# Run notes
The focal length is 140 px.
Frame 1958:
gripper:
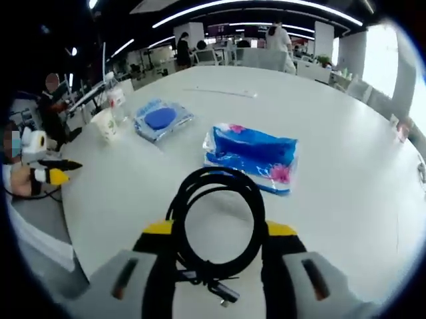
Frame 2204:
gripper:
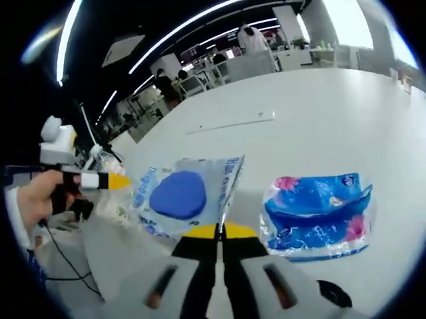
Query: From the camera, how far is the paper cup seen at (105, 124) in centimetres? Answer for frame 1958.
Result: 26
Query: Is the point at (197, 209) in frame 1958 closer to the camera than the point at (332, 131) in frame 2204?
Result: Yes
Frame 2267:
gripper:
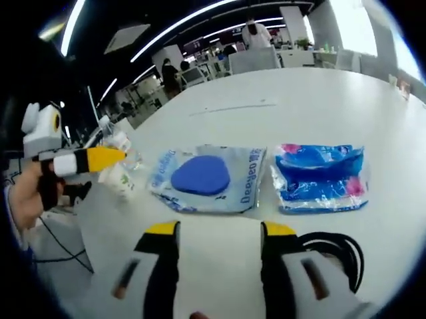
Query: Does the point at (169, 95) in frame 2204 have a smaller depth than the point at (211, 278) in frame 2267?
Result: No
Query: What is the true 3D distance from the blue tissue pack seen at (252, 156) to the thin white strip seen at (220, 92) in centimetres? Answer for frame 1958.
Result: 33
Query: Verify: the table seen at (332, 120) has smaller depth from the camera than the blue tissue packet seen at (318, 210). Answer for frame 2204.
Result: No
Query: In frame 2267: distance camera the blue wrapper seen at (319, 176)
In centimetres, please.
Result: 14
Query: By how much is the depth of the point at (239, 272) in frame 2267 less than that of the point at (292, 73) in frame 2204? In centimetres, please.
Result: 45
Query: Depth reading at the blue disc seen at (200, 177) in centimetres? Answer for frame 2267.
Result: 22
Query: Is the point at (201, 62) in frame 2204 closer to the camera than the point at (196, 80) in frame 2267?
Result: No
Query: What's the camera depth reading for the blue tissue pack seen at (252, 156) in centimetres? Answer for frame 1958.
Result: 20
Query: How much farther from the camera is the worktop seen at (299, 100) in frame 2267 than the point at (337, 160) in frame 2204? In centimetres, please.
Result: 15
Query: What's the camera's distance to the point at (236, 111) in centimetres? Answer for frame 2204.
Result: 43
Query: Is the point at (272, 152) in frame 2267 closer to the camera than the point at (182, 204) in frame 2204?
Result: No
